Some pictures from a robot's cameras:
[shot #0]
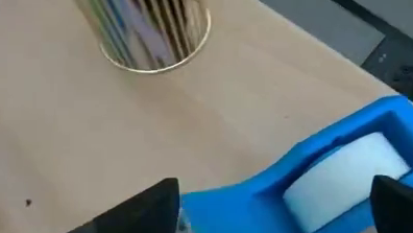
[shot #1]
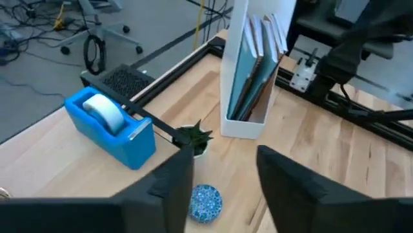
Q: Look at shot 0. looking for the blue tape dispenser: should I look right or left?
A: right
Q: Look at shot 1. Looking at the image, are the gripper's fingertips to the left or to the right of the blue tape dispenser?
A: right
